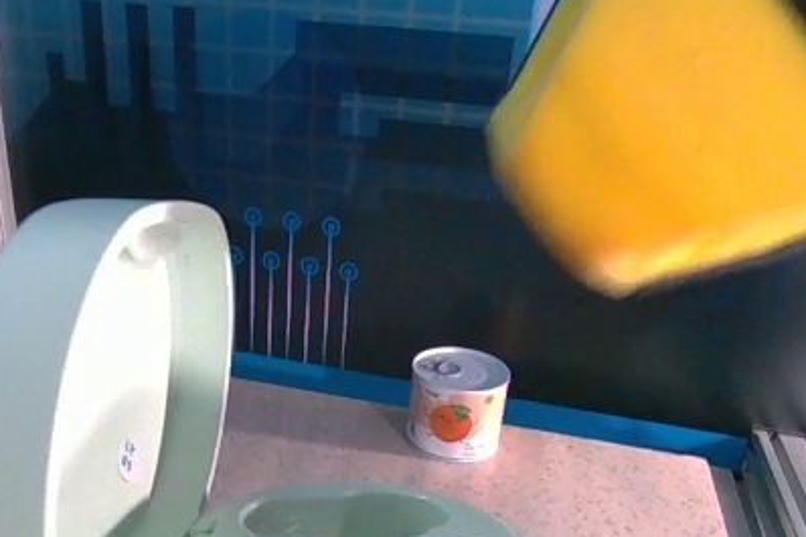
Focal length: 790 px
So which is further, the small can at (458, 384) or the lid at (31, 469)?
The small can.

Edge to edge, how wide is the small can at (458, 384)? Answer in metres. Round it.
0.07 meters.

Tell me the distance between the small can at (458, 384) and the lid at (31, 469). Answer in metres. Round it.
0.55 meters.

